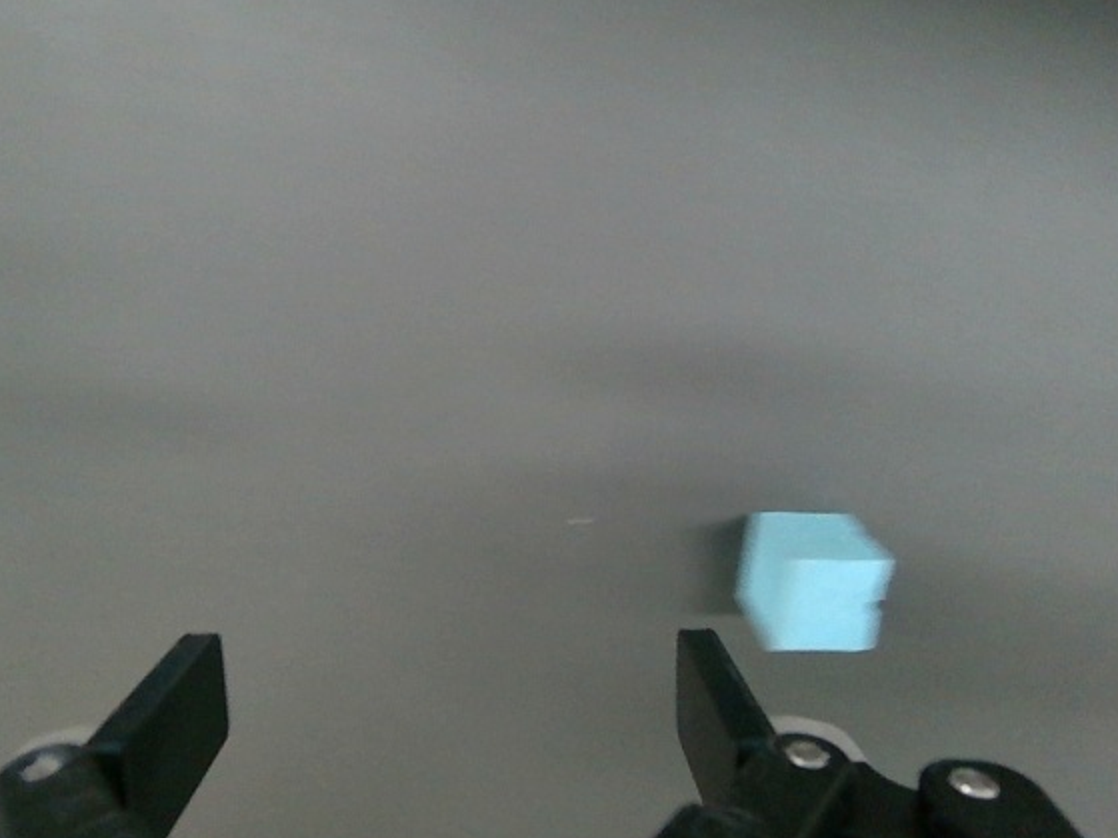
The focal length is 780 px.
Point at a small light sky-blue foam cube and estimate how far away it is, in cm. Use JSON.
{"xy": [813, 579], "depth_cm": 43.7}
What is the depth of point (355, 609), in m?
0.507
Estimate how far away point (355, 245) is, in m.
0.439
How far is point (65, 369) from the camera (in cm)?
45.7
